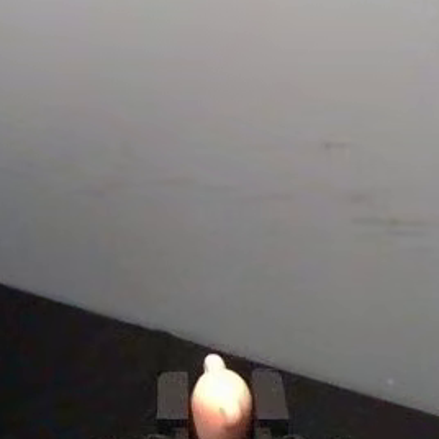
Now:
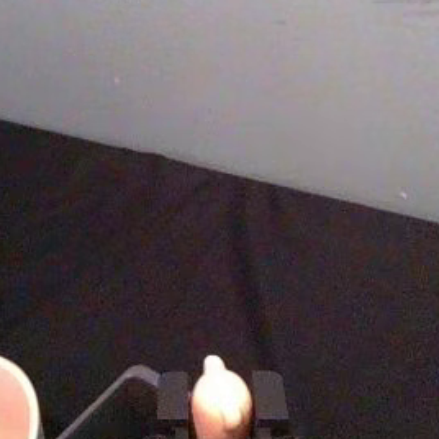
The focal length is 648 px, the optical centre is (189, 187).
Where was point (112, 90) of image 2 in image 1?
[124, 272]
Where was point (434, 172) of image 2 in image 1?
[414, 365]
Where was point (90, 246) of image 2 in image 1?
[103, 427]
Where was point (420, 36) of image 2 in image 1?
[390, 251]
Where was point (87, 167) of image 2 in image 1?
[100, 343]
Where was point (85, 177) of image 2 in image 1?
[99, 354]
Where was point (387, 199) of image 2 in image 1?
[374, 385]
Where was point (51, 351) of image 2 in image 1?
out of view
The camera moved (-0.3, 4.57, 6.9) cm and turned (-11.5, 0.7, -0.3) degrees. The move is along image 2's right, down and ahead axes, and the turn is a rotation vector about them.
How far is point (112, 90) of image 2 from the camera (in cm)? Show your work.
In image 1: (124, 272)
Lens distortion: small
Corrected for the turn = (124, 272) rotated by (11.5, -0.7, 0.3) degrees = (116, 141)
Disparity in y = 141 - 90 = 51 px
Pixels from centre = 141 - 187 = -46 px
Depth = (focal length * move down - pixels from centre * move ahead) / disparity = (648 * 4.57 - (-46) * 6.9) / 51 = (2961.36 - (-317.4)) / 51 = 3278.76 / 51 = 64.3 cm
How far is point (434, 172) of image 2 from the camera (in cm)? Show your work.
In image 1: (414, 365)
Lens distortion: small
Corrected for the turn = (414, 365) rotated by (11.5, -0.7, 0.3) degrees = (397, 231)
Disparity in y = 231 - 172 = 59 px
Pixels from centre = 231 - 187 = 44 px
Depth = (focal length * move down - pixels from centre * move ahead) / disparity = (648 * 4.57 - 44 * 6.9) / 59 = (2961.36 - 303.6) / 59 = 2657.76 / 59 = 45.0 cm
